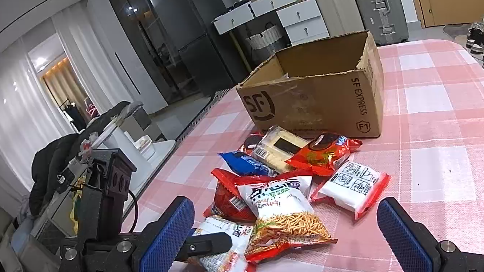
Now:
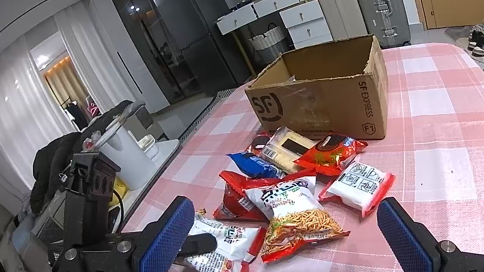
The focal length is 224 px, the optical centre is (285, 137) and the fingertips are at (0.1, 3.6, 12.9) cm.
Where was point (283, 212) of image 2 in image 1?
[269, 213]
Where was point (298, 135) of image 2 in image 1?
[290, 134]
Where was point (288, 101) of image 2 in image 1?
[280, 99]
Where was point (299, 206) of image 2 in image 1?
[285, 208]
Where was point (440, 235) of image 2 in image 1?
[438, 237]
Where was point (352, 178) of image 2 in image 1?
[345, 178]
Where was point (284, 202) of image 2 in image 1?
[271, 203]
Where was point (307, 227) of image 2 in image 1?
[291, 230]
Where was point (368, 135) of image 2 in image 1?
[363, 134]
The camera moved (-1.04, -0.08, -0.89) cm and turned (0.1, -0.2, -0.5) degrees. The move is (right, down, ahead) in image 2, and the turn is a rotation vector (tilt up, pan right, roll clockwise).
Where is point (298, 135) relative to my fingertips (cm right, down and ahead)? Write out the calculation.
In image 1: (290, 134)
Lens distortion: small
Corrected for the turn = (290, 134) rotated by (-0.1, 0.2, 0.5) degrees = (291, 134)
Shift in x = 291 - 298 = -7 px, too small to triangulate
Depth ~ 34.7 cm
Right of the camera = (x - centre x) * depth / focal length = (298 - 285) * 34.7 / 224 = 2.0 cm
Down from the camera = (y - centre y) * depth / focal length = (135 - 137) * 34.7 / 224 = -0.3 cm
From the fingertips = (right, down, depth) - fingertips = (2.0, -0.3, 34.7) - (0.1, 3.6, 12.9) = (1.9, -3.9, 21.8) cm
Is that point where the fingertips would close? no
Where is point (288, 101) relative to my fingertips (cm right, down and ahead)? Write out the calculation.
In image 1: (280, 99)
Lens distortion: small
Corrected for the turn = (280, 99) rotated by (-0.1, 0.2, 0.5) degrees = (281, 99)
Shift in x = 281 - 288 = -7 px, too small to triangulate
Depth ~ 33.7 cm
Right of the camera = (x - centre x) * depth / focal length = (288 - 285) * 33.7 / 224 = 0.5 cm
Down from the camera = (y - centre y) * depth / focal length = (101 - 137) * 33.7 / 224 = -5.4 cm
From the fingertips = (right, down, depth) - fingertips = (0.5, -5.4, 33.7) - (0.1, 3.6, 12.9) = (0.4, -9.0, 20.8) cm
Is that point where the fingertips would close? no
